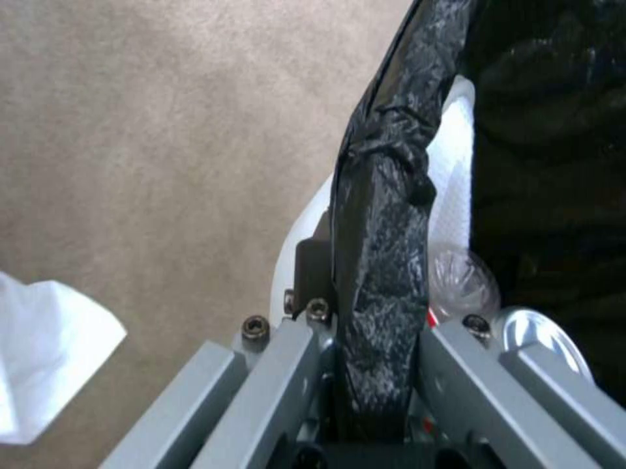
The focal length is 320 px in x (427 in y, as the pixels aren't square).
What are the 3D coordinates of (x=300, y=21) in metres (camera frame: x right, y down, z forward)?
(-0.029, -0.371, 0.743)

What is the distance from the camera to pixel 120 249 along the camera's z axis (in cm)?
42.7

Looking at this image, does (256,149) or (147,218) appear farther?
(256,149)

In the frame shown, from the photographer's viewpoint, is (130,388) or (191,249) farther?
(191,249)

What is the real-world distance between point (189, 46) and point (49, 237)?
33.0cm

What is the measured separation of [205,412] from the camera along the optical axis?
2.76 inches

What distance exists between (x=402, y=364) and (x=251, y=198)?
47.6cm

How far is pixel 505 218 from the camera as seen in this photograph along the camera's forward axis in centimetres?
21.9

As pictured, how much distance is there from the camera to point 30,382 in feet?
1.12

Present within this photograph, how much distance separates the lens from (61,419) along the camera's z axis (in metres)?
0.35

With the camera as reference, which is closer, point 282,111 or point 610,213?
point 610,213

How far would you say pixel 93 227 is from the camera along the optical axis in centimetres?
42.0

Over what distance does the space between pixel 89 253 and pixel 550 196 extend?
0.49 m

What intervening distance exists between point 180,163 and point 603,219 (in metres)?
0.50

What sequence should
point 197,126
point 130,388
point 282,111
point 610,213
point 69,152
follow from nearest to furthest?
point 610,213, point 130,388, point 69,152, point 197,126, point 282,111

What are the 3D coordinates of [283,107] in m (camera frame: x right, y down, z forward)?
(-0.057, -0.188, 0.633)

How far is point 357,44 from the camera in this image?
2.693ft

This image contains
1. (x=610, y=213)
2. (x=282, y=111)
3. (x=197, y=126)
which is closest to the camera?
(x=610, y=213)

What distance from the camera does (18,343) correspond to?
337 millimetres

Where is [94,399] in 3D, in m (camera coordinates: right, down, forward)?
(-0.255, 0.146, 0.369)

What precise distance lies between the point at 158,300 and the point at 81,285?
0.09 m

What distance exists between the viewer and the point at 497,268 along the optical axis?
0.23m
